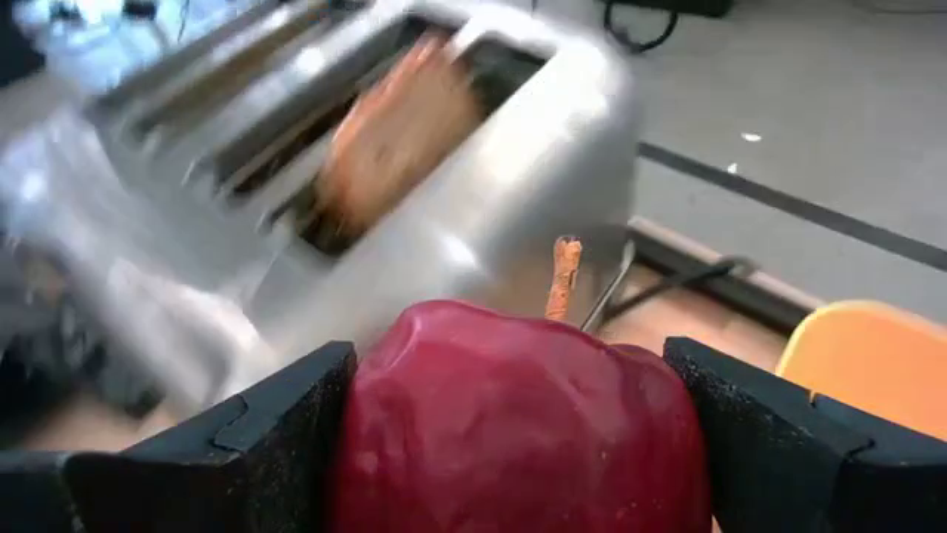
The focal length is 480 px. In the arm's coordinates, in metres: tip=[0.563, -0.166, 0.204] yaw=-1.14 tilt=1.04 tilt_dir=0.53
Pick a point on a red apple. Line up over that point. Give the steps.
Red apple: at (518, 415)
Where the gripper would land: (516, 351)
Gap right in the image ≈ 0.001 m
Gap up in the image ≈ -0.024 m
Image right, in the arm's axes = (cos(yaw), sin(yaw)) = (cos(-1.14), sin(-1.14)) = (0.418, -0.909)
Image up, in the arm's axes = (-sin(yaw), cos(yaw)) = (0.909, 0.418)
Move = gap right × image right + gap up × image up = 0.001 × (0.418, -0.909) + (-0.024) × (0.909, 0.418) = (-0.021, -0.011) m
Target = tip + move = (0.563, -0.166) + (-0.021, -0.011) = (0.542, -0.177) m
Distance to move = √((-0.021)² + (-0.011)²) = 0.024 m
Lined up before moving (within 0.02 m)? 0.024 ≥ 0.02, so no
